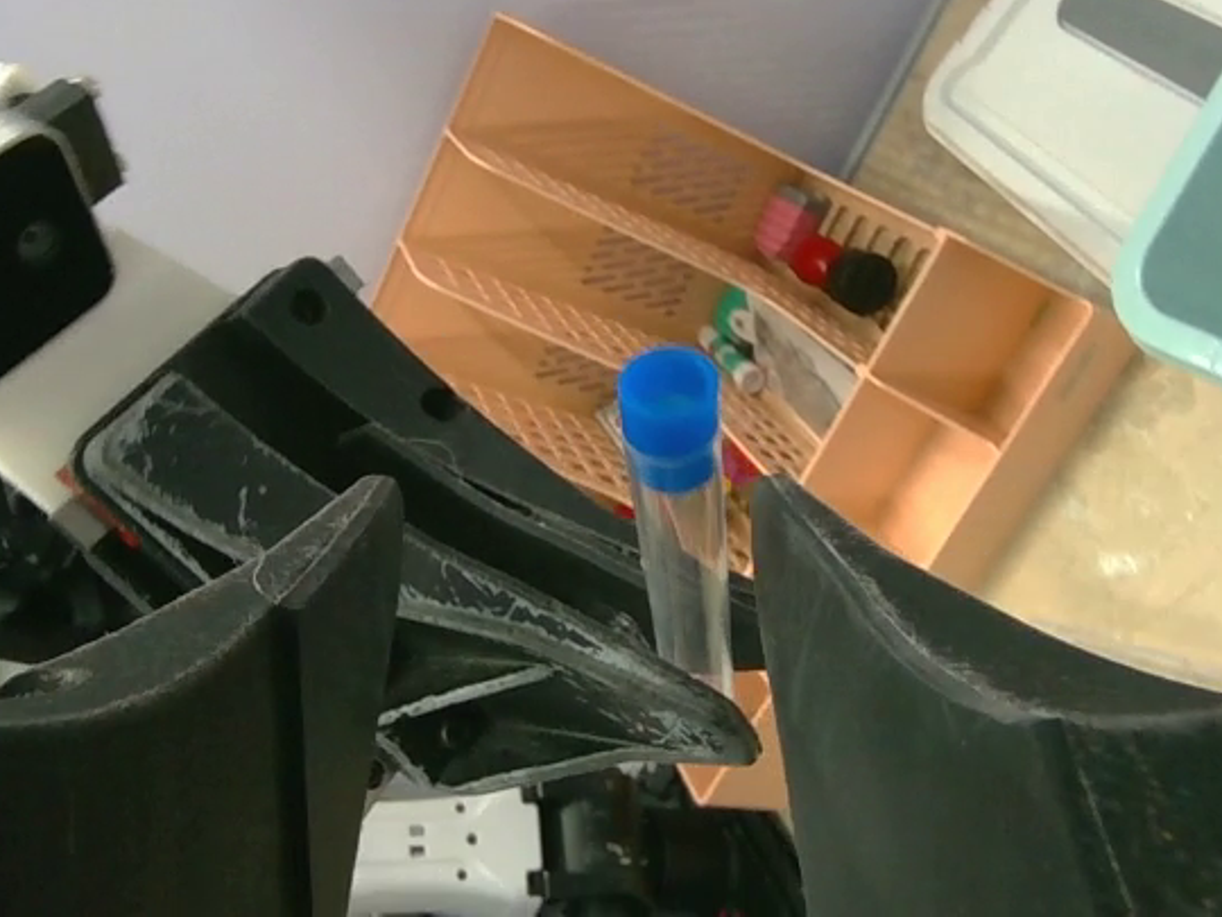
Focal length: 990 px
The organizer at (630, 272) stays put; to reach it, must the blue-capped tube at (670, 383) move farther from the camera or closer to it? farther
Quick one: the blue-capped tube narrower than 3 cm? Write 1 for yes and 0 for no. 1
